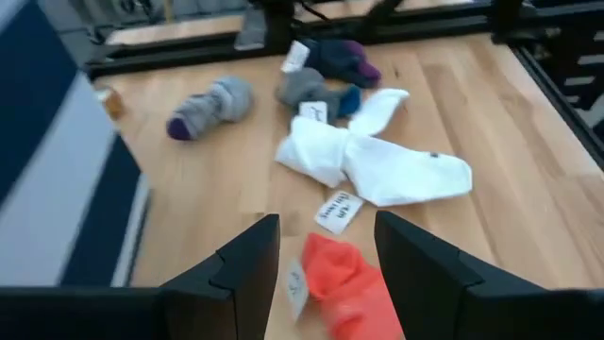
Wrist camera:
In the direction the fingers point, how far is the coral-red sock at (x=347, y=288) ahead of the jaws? 4.1 inches
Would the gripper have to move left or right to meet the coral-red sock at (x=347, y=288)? Right
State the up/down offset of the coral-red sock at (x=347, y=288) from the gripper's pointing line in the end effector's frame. Down: 4.6 inches
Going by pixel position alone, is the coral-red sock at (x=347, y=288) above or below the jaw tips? Below
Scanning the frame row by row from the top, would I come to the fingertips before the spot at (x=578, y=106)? No
